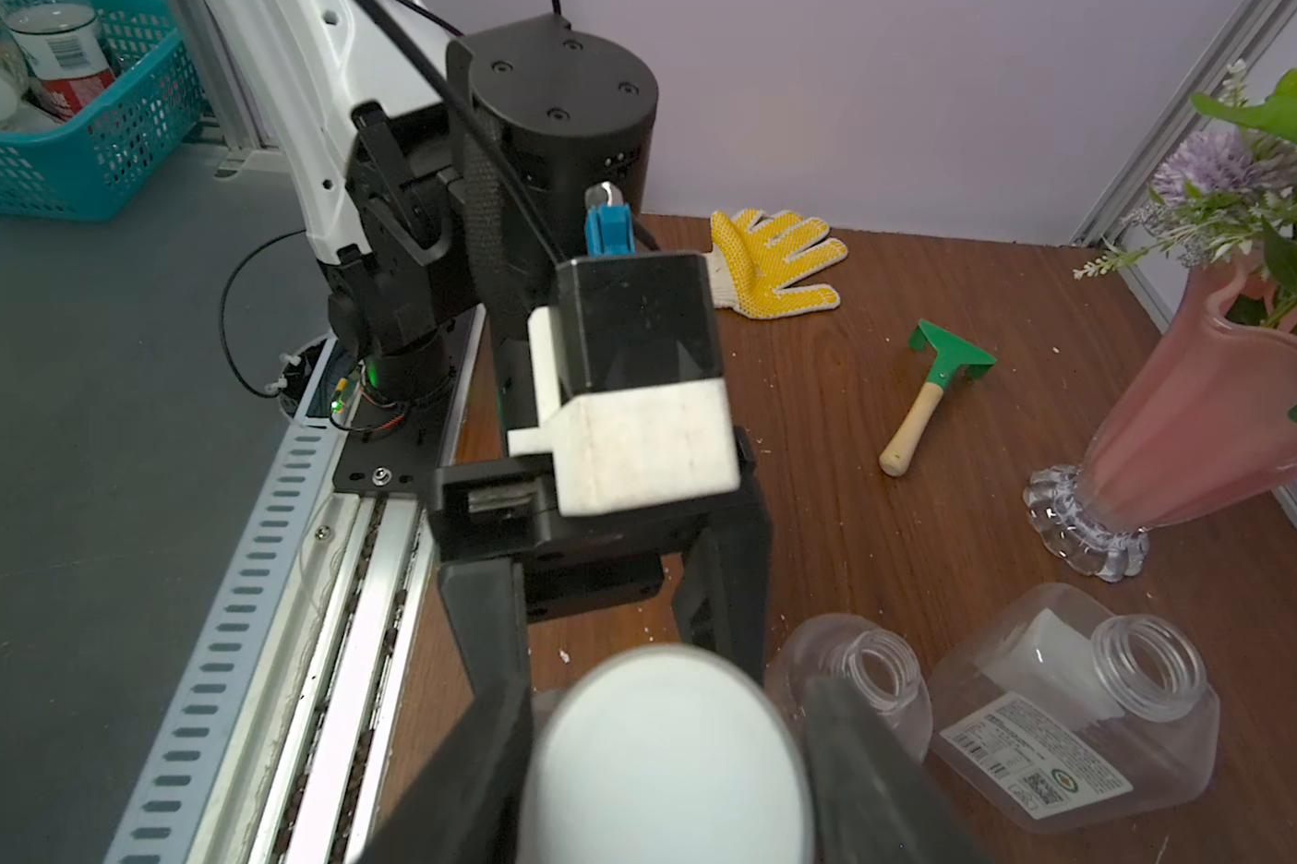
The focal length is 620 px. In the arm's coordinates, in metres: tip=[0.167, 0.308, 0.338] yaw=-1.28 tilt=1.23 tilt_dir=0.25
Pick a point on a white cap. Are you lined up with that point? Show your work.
White cap: pixel (669, 768)
Going straight down, the gripper lands at: (645, 713)
Error right in the image ~ 0.000 m
Error up in the image ~ -0.010 m
Image right, in the arm's axes = (cos(yaw), sin(yaw)) = (cos(-1.28), sin(-1.28)) = (0.287, -0.958)
Image up, in the arm's axes = (-sin(yaw), cos(yaw)) = (0.958, 0.287)
Move = error right * image right + error up * image up = 0.000 * (0.287, -0.958) + (-0.010) * (0.958, 0.287) = (-0.010, -0.003) m
Target = tip + move = (0.167, 0.308) + (-0.010, -0.003) = (0.157, 0.305) m
Distance to move = sqrt((-0.010)**2 + (-0.003)**2) = 0.010 m
Lined up (within 0.02 m)? 0.010 < 0.02, so yes
